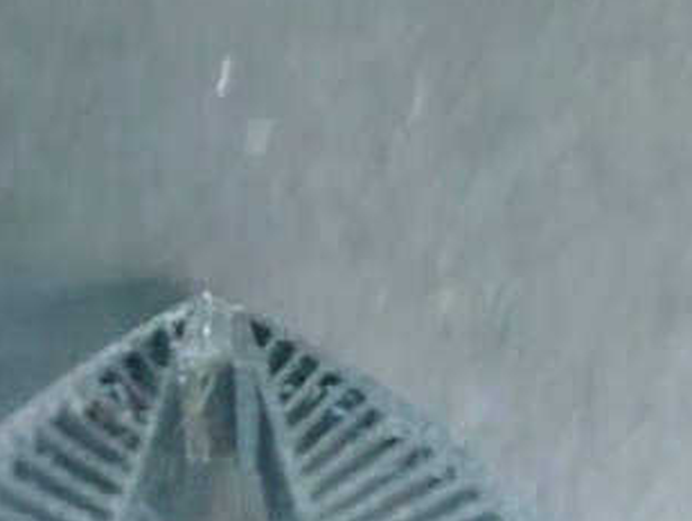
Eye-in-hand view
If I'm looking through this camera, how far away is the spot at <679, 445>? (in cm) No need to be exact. 15 centimetres.
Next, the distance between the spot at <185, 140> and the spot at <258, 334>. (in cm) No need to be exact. 3 centimetres.
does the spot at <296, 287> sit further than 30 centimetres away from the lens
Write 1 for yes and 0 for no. 0
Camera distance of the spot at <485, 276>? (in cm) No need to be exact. 15 centimetres.
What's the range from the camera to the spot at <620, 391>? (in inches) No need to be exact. 6 inches.
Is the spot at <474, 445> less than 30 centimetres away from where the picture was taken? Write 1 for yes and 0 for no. 1
